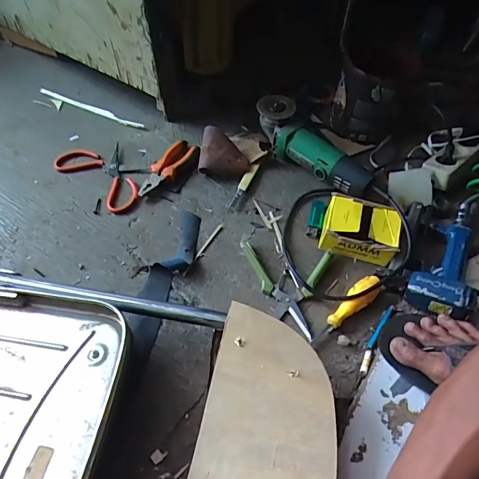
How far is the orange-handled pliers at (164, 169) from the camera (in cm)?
73.1
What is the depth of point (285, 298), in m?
0.603
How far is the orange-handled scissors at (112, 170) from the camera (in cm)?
72.5
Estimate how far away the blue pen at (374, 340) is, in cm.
57.5
